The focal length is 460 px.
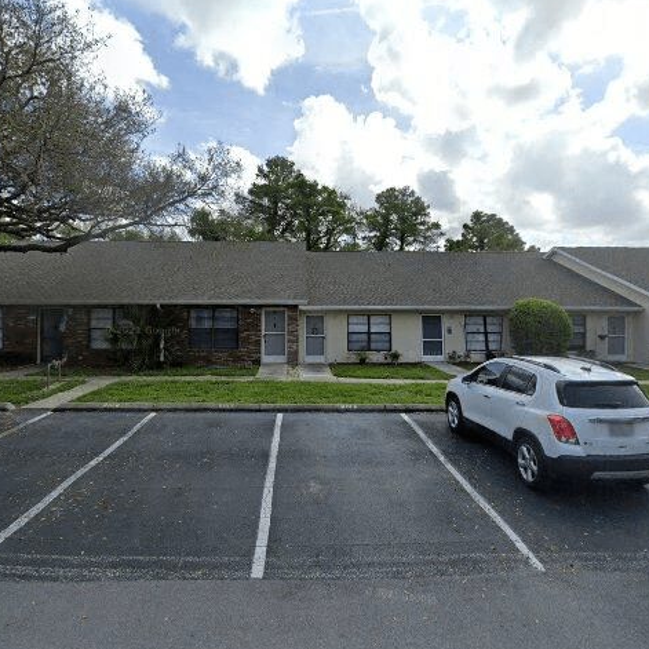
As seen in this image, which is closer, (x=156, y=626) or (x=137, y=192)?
(x=156, y=626)

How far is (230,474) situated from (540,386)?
15.5ft

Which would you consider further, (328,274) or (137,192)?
(328,274)

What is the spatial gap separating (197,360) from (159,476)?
444 inches

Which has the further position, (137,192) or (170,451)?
(137,192)

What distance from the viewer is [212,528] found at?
17.5 ft

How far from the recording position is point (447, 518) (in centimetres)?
570

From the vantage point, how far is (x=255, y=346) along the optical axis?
17.9 m

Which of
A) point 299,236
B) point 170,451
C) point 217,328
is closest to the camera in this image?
point 170,451

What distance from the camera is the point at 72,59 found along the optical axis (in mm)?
12615

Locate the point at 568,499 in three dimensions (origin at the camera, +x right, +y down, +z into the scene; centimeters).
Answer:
(326, 234, 631)

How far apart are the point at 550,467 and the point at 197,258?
18202 millimetres

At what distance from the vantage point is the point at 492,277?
2171 centimetres

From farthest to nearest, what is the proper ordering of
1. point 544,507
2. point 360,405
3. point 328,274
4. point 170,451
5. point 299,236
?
point 299,236 → point 328,274 → point 360,405 → point 170,451 → point 544,507

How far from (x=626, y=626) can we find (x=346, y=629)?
2269mm

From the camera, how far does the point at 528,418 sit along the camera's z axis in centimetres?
664

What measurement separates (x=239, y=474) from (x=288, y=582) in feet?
9.18

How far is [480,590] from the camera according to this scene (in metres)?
4.29

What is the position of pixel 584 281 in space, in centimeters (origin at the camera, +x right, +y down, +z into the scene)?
(1220, -201, 2194)

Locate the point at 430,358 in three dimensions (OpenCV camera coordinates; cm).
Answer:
(436, 141, 1923)

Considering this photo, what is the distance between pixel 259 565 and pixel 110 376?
1259cm

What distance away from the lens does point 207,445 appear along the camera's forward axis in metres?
8.33

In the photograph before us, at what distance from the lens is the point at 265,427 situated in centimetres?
955
